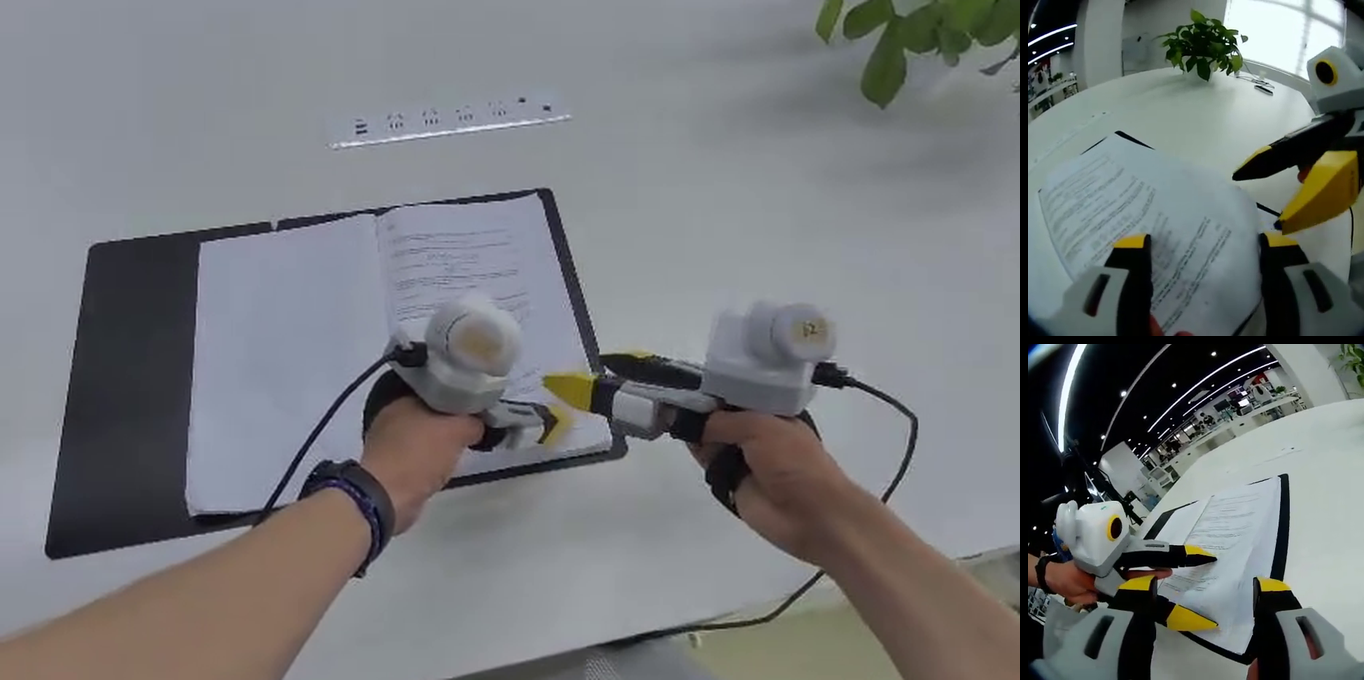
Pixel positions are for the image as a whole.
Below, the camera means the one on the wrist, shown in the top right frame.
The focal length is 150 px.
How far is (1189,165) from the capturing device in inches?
7.86

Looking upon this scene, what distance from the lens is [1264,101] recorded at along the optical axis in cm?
48.6

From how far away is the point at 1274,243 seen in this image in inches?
3.19

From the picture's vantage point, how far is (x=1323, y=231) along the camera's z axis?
5.15 inches

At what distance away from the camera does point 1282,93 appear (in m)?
0.742

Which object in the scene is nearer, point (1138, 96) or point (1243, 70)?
point (1138, 96)

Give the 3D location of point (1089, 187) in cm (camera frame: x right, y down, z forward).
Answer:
(-13.6, 2.5, 15.0)

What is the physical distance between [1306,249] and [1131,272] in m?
0.178

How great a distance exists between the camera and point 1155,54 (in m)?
2.089

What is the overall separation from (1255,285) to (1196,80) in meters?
0.704

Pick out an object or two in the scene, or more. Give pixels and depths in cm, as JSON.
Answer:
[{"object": "printed page", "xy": [1141, 204], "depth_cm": 14.4}]

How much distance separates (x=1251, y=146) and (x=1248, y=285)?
0.220 m

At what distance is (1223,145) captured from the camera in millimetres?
245

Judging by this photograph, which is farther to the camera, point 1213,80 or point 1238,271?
point 1213,80

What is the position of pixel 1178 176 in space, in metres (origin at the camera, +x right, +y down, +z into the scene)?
(-0.021, 0.010, 0.175)

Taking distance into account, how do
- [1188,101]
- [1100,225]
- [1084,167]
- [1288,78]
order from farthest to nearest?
[1288,78], [1188,101], [1084,167], [1100,225]

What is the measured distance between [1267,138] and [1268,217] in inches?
7.75

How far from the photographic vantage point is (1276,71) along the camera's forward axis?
149.5 cm
